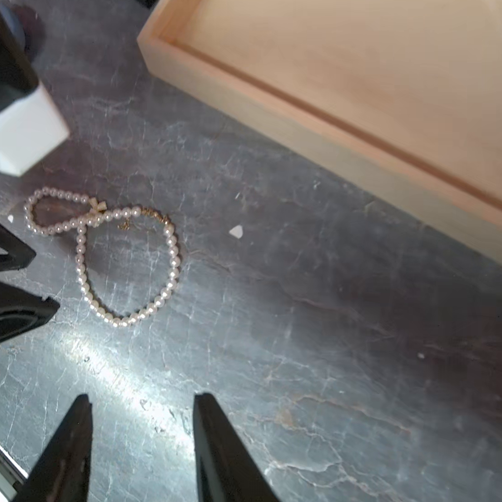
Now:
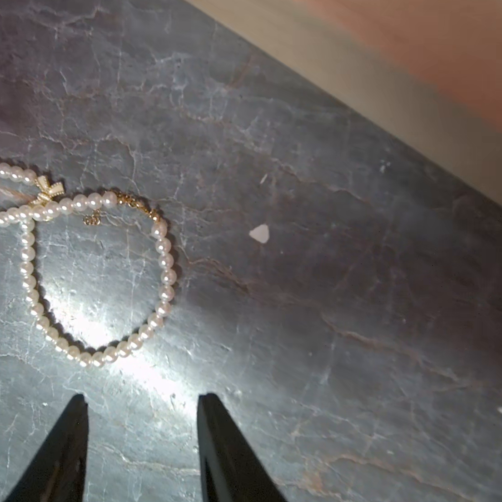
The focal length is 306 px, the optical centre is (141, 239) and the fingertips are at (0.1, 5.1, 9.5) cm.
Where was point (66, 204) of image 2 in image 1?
[108, 214]
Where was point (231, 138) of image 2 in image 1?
[215, 171]
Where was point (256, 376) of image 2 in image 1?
[238, 333]
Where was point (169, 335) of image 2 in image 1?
[175, 304]
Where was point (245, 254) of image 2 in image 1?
[227, 245]
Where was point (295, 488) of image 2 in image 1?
[272, 424]
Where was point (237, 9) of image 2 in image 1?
[213, 96]
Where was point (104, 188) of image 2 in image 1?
[133, 204]
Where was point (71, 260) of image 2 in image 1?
[109, 253]
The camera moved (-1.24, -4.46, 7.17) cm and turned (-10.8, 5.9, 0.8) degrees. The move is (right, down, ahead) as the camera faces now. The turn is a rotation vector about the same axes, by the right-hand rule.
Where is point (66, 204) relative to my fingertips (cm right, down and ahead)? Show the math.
Match in image 1: (108, 214)
Lens distortion: small
With the camera's turn undone = (108, 214) rotated by (10.8, -5.9, -0.8) degrees = (73, 154)
Parallax in y = 154 - 204 = -50 px
Pixels from centre = 154 - 239 = -85 px
Depth = (focal length * move down - pixels from centre * move ahead) / parallax = (306 * (-4.46) - (-85) * 7.17) / (-50) = (-1364.76 - (-609.45)) / (-50) = -755.31 / (-50) = 15.1 cm
Right of the camera = (x - centre x) * depth / focal length = (66 - 141) * 15.1 / 306 = -3.7 cm
Down from the camera = (y - centre y) * depth / focal length = (204 - 239) * 15.1 / 306 = -1.7 cm
Offset = (right, down, depth) - fingertips = (-3.7, -1.7, 15.1) - (0.1, 5.1, 9.5) = (-3.8, -6.8, 5.6) cm
Between the fingers? no
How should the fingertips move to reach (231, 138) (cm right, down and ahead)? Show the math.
Match in image 1: (215, 171)
Lens distortion: small
With the camera's turn undone = (215, 171) rotated by (10.8, -5.9, -0.8) degrees = (184, 108)
Parallax in x = 184 - 231 = -47 px
Pixels from centre = 184 - 141 = 43 px
Depth = (focal length * move right - pixels from centre * move ahead) / parallax = (306 * (-1.24) - 43 * 7.17) / (-47) = (-379.44 - 308.31) / (-47) = -687.75 / (-47) = 14.6 cm
Right of the camera ≈ 4.3 cm
Down from the camera ≈ -4.5 cm
Offset = (right, down, depth) - fingertips = (4.3, -4.5, 14.6) - (0.1, 5.1, 9.5) = (4.2, -9.6, 5.1) cm
Between the fingers? no
